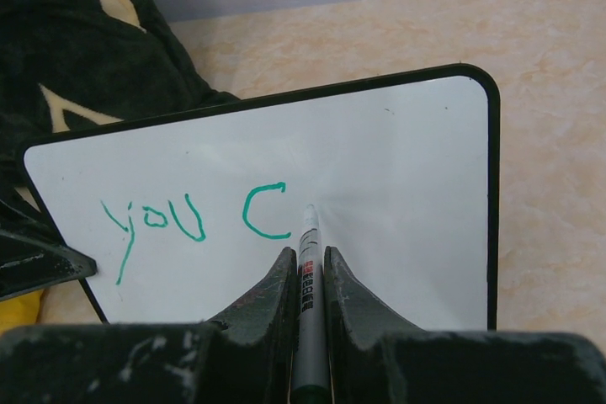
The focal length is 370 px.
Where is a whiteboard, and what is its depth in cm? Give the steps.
Pixel: (203, 178)
Edges: (35, 194), (497, 198)
Span in the image = √((497 − 35)² + (198 − 194)²) = 462 px
Physical span ≈ 30.0 cm
Distance = focal length × physical span ÷ span in the image = 370 × 30.0 ÷ 462 = 24.0 cm
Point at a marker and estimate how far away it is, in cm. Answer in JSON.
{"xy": [311, 374], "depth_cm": 7.5}
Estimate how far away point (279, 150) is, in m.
0.210
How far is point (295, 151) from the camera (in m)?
0.209
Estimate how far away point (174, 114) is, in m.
0.210
